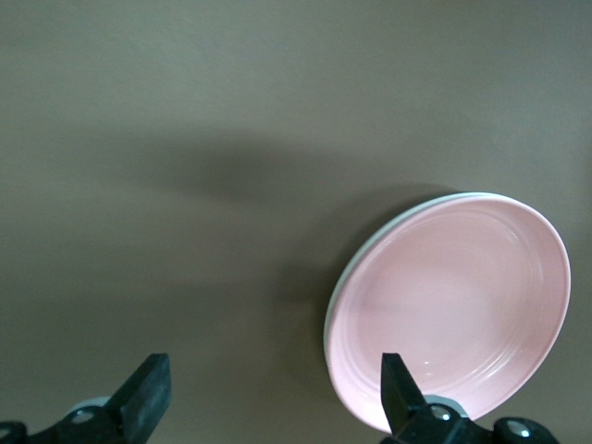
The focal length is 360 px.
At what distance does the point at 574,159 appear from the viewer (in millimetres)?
275

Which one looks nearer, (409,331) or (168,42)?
(168,42)

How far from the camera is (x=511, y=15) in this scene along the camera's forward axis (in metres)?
0.231

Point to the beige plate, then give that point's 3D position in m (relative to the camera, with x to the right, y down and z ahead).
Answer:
(449, 301), at (0.120, 0.060, 0.286)

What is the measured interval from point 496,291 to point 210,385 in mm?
240

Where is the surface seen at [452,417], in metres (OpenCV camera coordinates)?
(0.044, 0.055, 0.102)

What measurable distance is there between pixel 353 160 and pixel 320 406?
20.7 centimetres

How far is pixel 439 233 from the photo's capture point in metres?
0.262

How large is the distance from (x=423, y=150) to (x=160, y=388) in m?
0.212

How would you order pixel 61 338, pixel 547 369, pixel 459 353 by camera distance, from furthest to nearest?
pixel 547 369
pixel 459 353
pixel 61 338

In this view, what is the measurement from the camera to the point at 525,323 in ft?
0.996

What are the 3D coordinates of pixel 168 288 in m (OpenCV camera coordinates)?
(-0.088, 0.042, 0.243)

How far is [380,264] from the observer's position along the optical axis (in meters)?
0.259

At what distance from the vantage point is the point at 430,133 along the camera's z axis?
0.804 ft

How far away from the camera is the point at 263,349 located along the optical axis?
0.273 meters

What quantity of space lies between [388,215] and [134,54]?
0.189 meters

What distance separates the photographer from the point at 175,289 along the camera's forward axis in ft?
0.800

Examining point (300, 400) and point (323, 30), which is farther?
point (300, 400)
